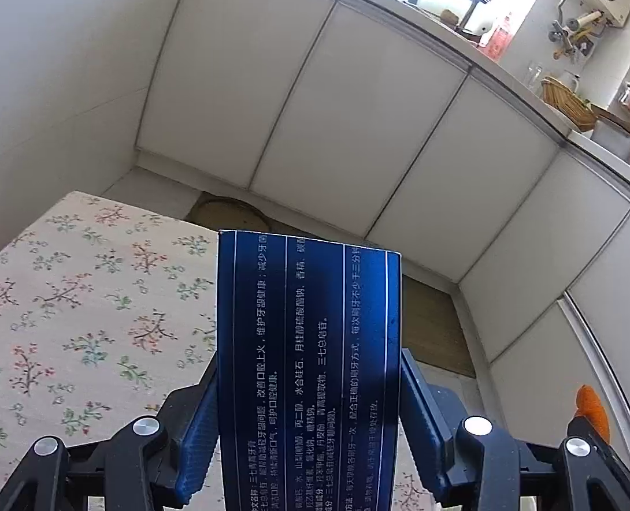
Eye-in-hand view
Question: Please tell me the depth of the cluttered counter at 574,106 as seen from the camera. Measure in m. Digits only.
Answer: 0.859

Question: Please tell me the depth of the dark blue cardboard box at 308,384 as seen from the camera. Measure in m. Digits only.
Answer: 0.099

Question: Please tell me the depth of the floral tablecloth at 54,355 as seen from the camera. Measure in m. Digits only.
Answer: 0.287

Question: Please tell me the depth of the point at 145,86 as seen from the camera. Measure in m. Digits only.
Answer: 0.852

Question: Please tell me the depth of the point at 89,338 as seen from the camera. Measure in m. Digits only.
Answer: 0.322

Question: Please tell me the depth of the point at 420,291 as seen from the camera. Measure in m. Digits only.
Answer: 1.228

